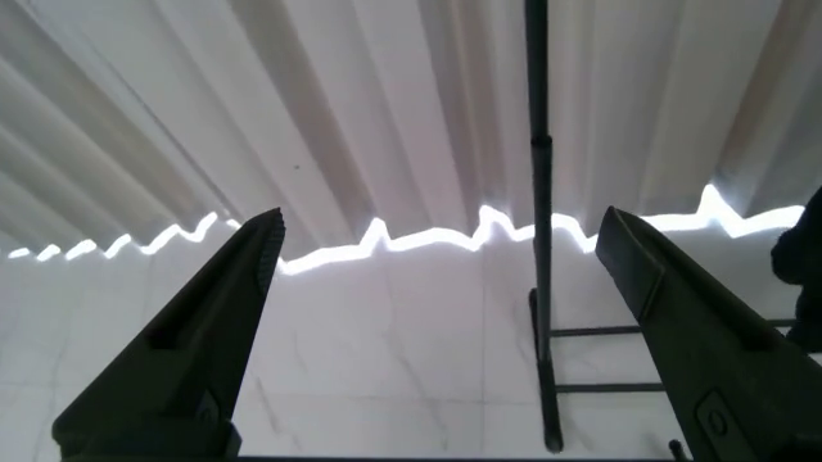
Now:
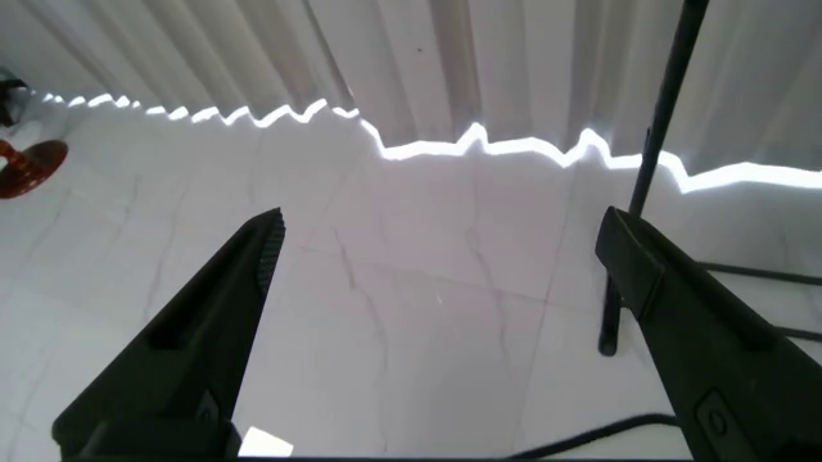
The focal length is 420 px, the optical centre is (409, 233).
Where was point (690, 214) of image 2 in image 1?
[598, 276]
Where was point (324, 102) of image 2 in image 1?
[214, 215]
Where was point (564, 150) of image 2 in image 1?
[469, 234]
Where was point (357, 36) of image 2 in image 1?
[229, 159]
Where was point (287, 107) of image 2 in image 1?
[175, 226]
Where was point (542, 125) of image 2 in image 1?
[440, 214]
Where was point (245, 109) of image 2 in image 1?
[127, 237]
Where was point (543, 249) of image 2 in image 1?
[468, 341]
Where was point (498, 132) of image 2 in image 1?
[397, 229]
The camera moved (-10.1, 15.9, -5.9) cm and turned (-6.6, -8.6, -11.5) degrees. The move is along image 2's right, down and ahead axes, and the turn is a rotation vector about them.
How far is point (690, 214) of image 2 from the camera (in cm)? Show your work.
Same point in image 1: (598, 276)
Lens distortion: small
With the camera's turn undone = (598, 276) rotated by (6.6, 8.6, 11.5) degrees = (668, 275)
Disparity in y = 275 - 214 = 61 px
Pixels from centre = 275 - 233 = 42 px
Depth = (focal length × move down - pixels from centre × move ahead) / disparity = (420 × 15.9 - 42 × (-5.9)) / 61 = (6678 - (-247.8)) / 61 = 6925.8 / 61 = 113.5 cm
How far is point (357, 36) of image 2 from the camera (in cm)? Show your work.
Same point in image 1: (229, 159)
Lens distortion: small
With the camera's turn undone = (229, 159) rotated by (6.6, 8.6, 11.5) degrees = (317, 85)
Disparity in y = 85 - 36 = 49 px
Pixels from centre = 85 - 233 = -148 px
Depth = (focal length × move down - pixels from centre × move ahead) / disparity = (420 × 15.9 - (-148) × (-5.9)) / 49 = (6678 - 873.2) / 49 = 5804.8 / 49 = 118.5 cm
